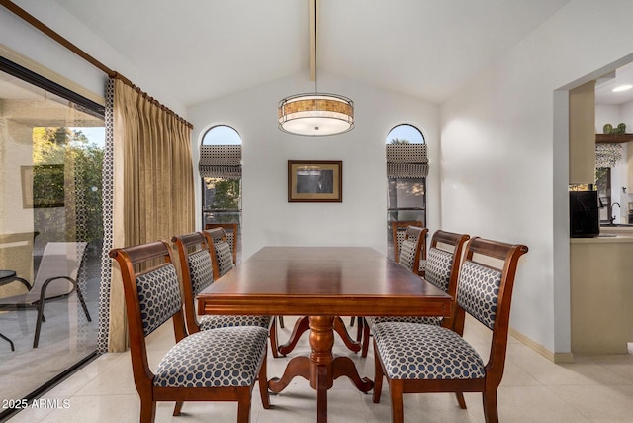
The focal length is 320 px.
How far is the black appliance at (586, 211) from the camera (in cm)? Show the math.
Endpoints: (584, 190), (584, 237)
True size ≈ 37.7 cm
Size in pixels = 237 - 190 = 47 px
Distance from the camera = focal length × true size / size in pixels = 320 × 37.7 / 47 = 256.7 cm
